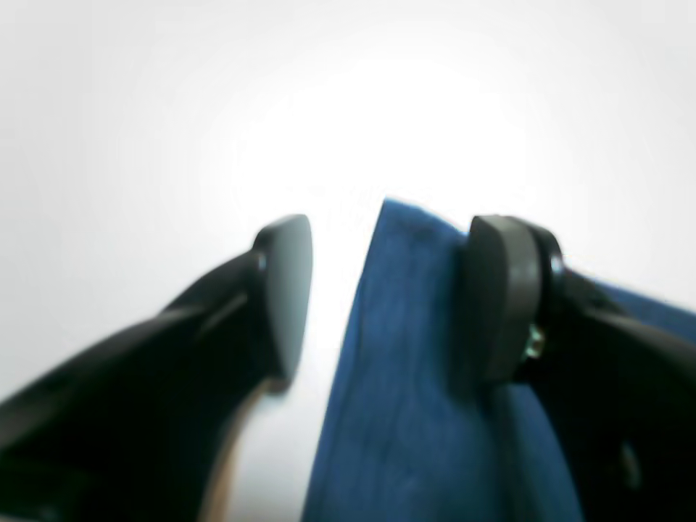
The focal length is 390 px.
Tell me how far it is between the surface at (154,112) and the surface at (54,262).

Approximately 2.3 in.

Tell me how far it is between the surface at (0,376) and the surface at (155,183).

Approximately 2.7 in.

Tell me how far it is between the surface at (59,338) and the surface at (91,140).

Approximately 2.5 in.

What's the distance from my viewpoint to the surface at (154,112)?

Approximately 5.6 in.

